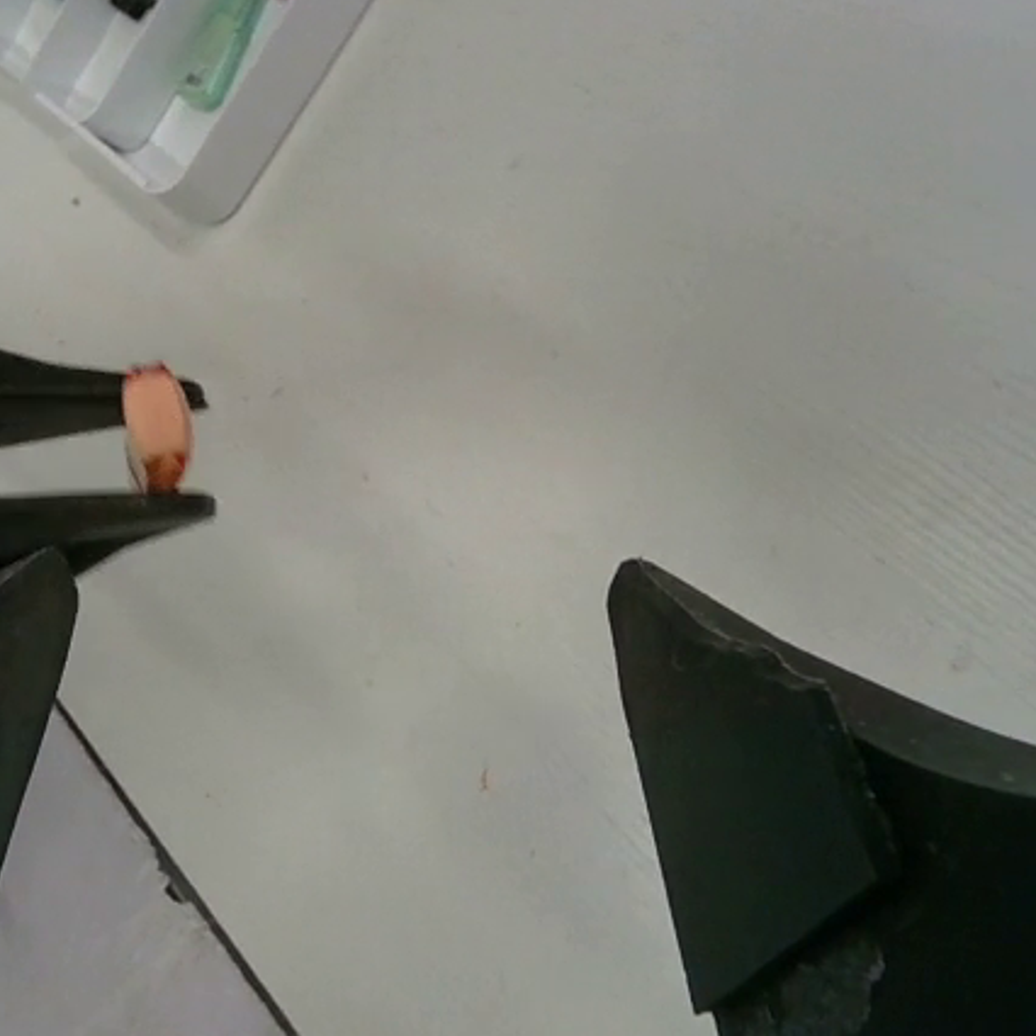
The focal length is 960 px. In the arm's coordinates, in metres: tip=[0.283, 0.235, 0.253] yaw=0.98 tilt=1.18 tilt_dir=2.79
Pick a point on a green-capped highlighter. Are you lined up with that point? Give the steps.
Green-capped highlighter: at (215, 57)
Spot straight below the gripper: (685, 643)
Offset right in the picture ~ -0.214 m
Offset up in the picture ~ 0.303 m
Picture right, in the arm's axes = (cos(yaw), sin(yaw)) = (cos(0.98), sin(0.98)) = (0.557, 0.830)
Picture up, in the arm's axes = (-sin(yaw), cos(yaw)) = (-0.830, 0.557)
Move = offset right * picture right + offset up * picture up = -0.214 * (0.557, 0.830) + 0.303 * (-0.830, 0.557) = (-0.371, -0.009) m
Target = tip + move = (0.283, 0.235) + (-0.371, -0.009) = (-0.088, 0.226) m
Distance to move = sqrt((-0.371)**2 + (-0.009)**2) = 0.371 m
Lined up (within 0.02 m)? 0.371 >= 0.02, so no
